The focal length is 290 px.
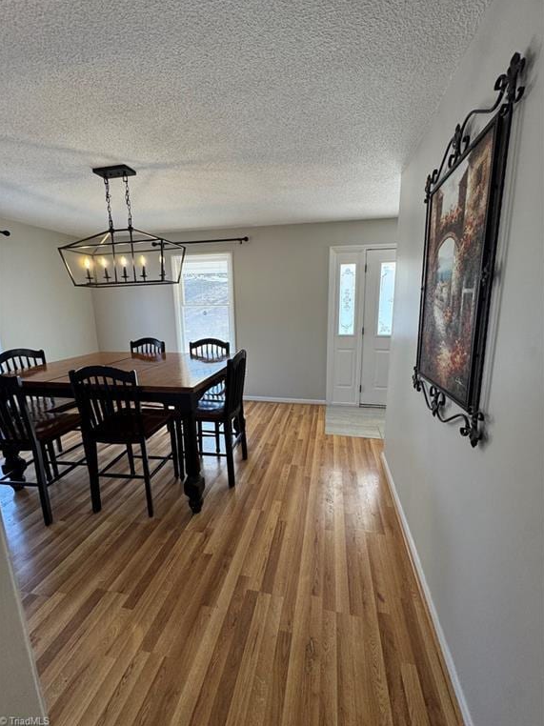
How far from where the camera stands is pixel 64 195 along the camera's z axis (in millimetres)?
2680

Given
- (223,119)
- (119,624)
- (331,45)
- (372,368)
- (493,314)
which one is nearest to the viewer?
(493,314)

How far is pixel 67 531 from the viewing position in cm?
190

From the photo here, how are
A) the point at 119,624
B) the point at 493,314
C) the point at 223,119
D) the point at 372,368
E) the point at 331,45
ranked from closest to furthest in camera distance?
the point at 493,314, the point at 331,45, the point at 119,624, the point at 223,119, the point at 372,368

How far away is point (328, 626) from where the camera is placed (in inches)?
52.1

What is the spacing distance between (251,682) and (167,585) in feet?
2.00

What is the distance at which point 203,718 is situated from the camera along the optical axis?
103 cm

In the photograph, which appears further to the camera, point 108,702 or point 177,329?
point 177,329

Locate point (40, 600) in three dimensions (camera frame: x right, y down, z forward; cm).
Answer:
(-115, 118, 144)

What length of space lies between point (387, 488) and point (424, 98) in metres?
2.48

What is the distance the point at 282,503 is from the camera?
2138 mm

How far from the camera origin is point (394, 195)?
282 cm

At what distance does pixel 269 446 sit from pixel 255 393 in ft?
4.91

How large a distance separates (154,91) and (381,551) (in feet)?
8.89

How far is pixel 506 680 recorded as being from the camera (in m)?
0.80

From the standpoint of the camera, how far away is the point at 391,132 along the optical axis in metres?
1.74

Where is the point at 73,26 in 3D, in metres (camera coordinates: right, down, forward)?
(-0.71, -1.20, 1.03)

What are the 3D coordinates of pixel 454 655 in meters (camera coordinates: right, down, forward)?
(0.70, 1.12, 1.11)

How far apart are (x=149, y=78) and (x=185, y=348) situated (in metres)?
3.53

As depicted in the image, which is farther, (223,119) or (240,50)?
(223,119)

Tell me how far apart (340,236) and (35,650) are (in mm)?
4281

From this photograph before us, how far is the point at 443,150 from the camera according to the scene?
1452 mm

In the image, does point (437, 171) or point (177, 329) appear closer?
point (437, 171)
